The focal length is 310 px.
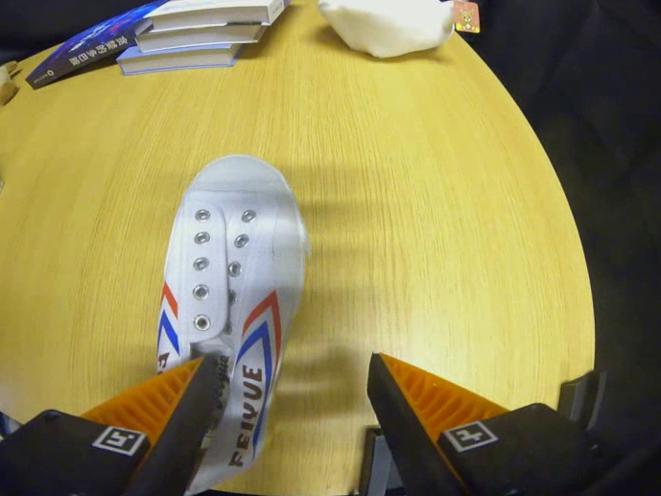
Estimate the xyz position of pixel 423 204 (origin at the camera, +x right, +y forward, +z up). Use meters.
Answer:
(0.074, 0.238, 0.038)

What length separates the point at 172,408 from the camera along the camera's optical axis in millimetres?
92

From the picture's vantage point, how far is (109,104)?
11.17 inches

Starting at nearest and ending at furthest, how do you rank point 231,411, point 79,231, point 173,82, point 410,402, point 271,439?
point 410,402, point 231,411, point 271,439, point 79,231, point 173,82

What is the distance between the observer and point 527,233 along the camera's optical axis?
0.768ft

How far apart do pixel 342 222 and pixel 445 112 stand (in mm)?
196

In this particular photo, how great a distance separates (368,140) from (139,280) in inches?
9.12

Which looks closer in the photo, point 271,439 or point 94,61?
point 271,439

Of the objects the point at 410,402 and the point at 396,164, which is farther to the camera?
the point at 396,164

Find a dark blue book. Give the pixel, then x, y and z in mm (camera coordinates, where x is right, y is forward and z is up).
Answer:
(92,45), at (-334, 258, 339)

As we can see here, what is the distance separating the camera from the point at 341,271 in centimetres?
21.1

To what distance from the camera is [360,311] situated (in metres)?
0.20

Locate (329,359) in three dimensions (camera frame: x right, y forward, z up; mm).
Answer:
(1, 186, -80)

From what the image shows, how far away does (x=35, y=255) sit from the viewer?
196mm

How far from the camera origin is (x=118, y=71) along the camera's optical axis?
1.034 feet

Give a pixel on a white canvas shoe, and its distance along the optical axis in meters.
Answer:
(236, 264), 0.172 meters

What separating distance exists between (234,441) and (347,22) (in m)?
0.45

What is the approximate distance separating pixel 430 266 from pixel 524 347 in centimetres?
10.6

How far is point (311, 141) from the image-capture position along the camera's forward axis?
0.26 metres

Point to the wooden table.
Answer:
[424, 207]
